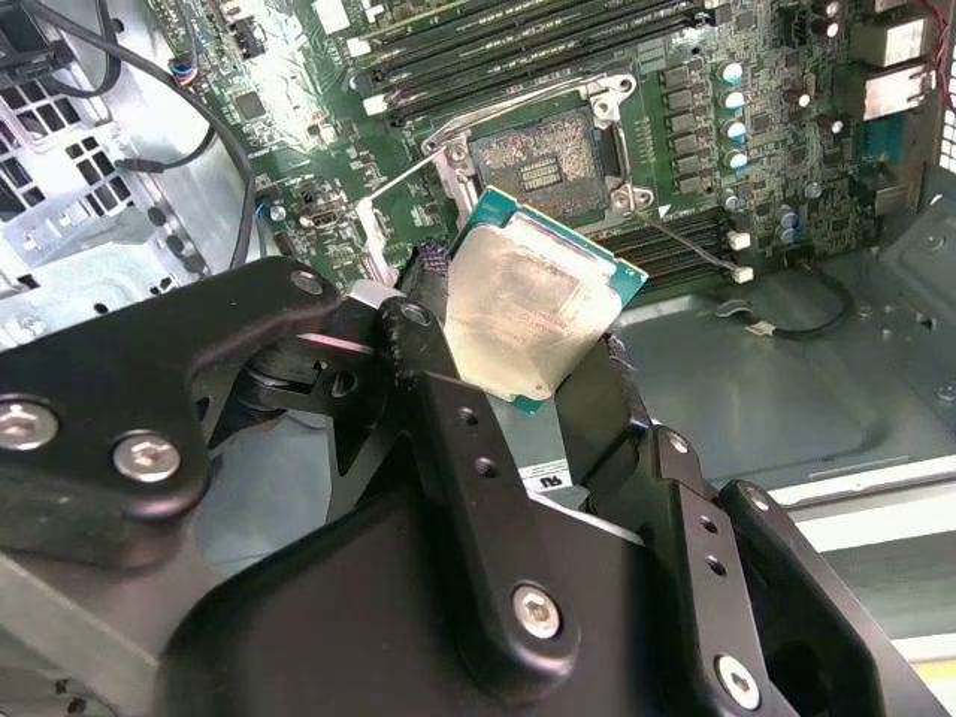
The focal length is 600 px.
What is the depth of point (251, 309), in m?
0.090
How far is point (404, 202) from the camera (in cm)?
30.2
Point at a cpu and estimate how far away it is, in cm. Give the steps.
Pixel: (538, 314)
Opposite edges: (447, 264), (592, 346)
Size in the image = √((592 − 447)² + (346 − 264)²) = 167 px
Actual size ≈ 4.3 cm
Distance from the camera = focal length × actual size / size in the image = 600 × 4.3 / 167 = 15.4 cm
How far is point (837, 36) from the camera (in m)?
0.253
